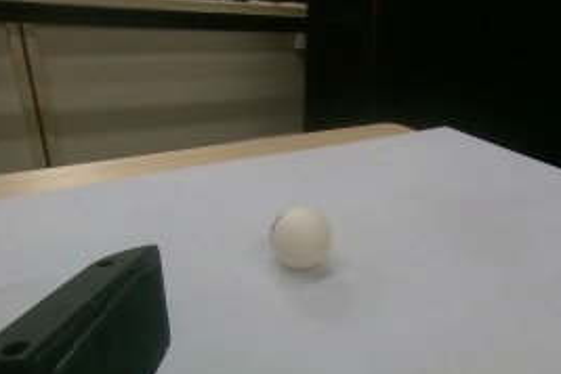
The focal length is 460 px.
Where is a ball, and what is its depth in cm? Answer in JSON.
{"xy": [301, 236], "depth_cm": 28.1}
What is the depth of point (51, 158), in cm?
137.3
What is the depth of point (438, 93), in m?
1.200
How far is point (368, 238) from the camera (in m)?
0.348
